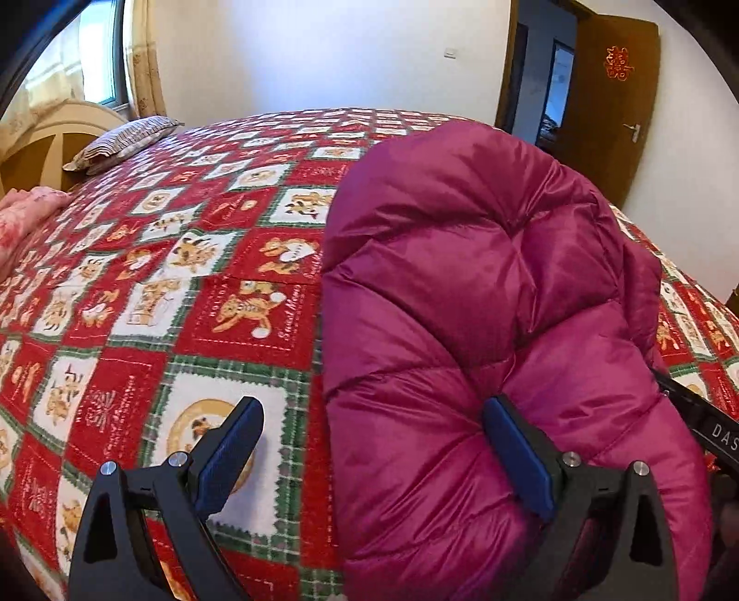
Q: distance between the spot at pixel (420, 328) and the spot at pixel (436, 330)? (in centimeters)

0.7

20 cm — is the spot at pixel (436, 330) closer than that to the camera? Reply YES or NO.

YES

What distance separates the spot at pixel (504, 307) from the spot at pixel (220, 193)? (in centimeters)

36.0

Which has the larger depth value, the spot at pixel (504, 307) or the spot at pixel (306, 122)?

spot at pixel (306, 122)

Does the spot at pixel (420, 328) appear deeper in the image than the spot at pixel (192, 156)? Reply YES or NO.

NO

